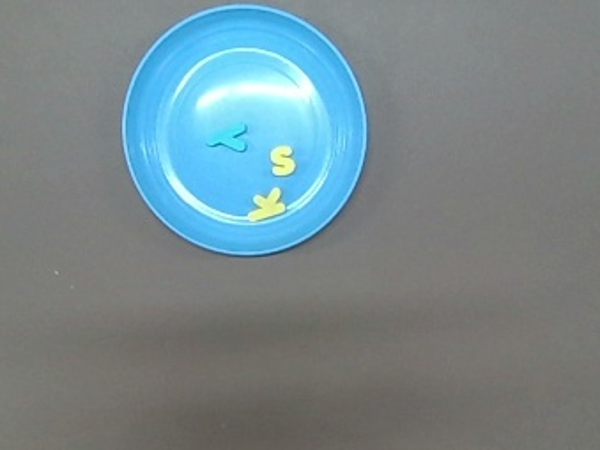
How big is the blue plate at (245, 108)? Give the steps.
True size ≈ 19.8 cm
Edges: (244, 6), (244, 254)
Size in the image = 254 - 6 = 248 px
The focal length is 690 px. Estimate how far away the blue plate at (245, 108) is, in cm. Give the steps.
Depth = focal length * true size / size in the image = 690 * 19.8 / 248 = 55.1 cm
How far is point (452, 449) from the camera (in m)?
0.639
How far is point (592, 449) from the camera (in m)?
0.639
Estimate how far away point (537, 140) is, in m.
0.581
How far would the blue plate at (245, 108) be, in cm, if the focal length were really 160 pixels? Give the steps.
Depth = focal length * true size / size in the image = 160 * 19.8 / 248 = 12.8 cm
